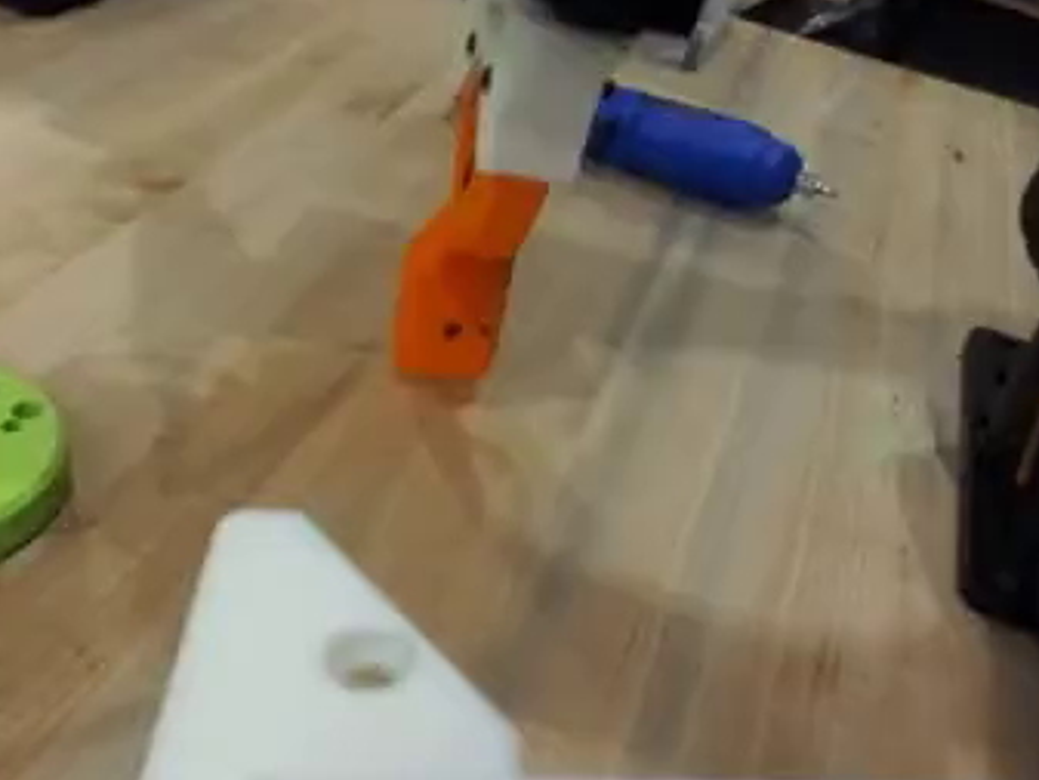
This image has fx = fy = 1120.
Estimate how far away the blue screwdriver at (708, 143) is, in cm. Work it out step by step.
True span ≈ 4.8 cm
Opposite edges: (692, 197), (718, 112)
Apparent span = √((718 - 692)² + (197 - 112)²) = 89 px
Depth = focal length × true span / apparent span = 1120 × 4.8 / 89 = 60.4 cm
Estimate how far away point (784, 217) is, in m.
0.639
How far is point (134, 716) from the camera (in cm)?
31.3
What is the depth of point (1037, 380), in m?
0.446
